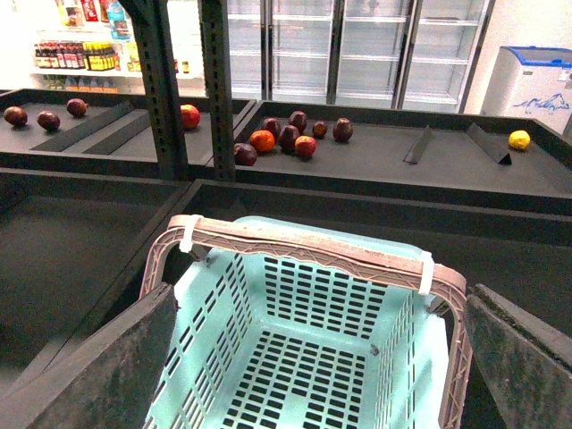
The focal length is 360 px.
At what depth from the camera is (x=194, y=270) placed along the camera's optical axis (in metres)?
0.423

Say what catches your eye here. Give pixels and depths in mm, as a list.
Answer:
- handle [313, 246]: 295 mm

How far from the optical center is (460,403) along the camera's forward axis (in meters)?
0.268

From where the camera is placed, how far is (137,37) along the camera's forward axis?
2.479 ft

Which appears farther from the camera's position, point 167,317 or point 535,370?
point 167,317

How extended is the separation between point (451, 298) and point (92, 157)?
1.022 m

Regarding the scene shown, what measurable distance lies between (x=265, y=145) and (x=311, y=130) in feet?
0.979

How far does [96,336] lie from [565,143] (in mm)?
1588

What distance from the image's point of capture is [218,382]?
48.7 cm

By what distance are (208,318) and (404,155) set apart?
3.435 ft

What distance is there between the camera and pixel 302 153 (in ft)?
4.054

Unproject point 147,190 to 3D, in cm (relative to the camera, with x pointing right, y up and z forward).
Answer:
(-35.7, 7.1, 92.2)

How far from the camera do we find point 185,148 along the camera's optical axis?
3.130 ft

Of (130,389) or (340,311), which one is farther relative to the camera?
(340,311)

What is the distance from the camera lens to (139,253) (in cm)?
65.9

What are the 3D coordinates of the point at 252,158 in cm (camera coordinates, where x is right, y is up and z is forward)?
(-10.4, 18.8, 112.6)

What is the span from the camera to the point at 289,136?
127.3 cm

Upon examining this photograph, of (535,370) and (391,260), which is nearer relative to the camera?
(535,370)
